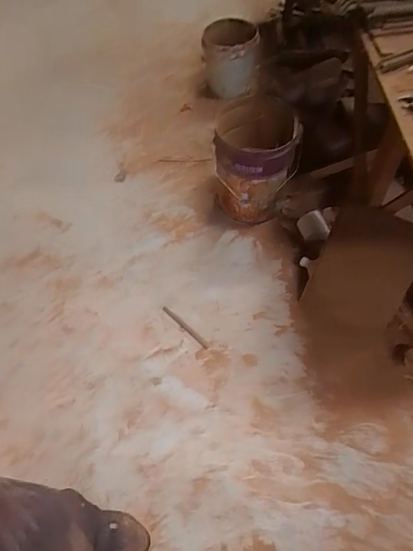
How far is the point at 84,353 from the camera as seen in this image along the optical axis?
1.299m

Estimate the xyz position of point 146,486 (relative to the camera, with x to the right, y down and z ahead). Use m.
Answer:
(-0.169, 0.591, 1.109)

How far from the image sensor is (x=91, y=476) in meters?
1.121

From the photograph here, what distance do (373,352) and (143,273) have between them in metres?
0.820

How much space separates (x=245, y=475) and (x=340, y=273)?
69.3cm

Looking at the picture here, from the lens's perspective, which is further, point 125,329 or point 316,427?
point 125,329

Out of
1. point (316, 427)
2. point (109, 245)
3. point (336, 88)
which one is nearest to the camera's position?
point (316, 427)

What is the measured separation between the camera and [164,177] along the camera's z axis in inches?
67.21

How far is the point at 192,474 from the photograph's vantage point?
1115 mm

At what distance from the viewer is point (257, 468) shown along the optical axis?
1115mm

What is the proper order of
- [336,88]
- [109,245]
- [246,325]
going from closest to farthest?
[246,325], [109,245], [336,88]

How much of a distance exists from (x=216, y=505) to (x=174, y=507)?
0.115 meters

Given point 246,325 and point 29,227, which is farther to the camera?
point 29,227

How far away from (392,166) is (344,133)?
560mm

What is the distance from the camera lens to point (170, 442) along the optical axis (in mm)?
1164

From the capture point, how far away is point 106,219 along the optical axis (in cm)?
168.2

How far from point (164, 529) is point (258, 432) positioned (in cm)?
35.8

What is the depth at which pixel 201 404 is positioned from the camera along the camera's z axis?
1.215 metres

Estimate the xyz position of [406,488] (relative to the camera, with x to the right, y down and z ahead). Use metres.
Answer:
(0.543, 0.576, 1.071)

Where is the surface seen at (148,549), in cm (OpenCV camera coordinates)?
(-15.1, 70.6, 101.8)

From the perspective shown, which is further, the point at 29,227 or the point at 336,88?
the point at 336,88

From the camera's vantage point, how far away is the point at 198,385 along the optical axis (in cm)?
124.4

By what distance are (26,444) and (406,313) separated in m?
1.217
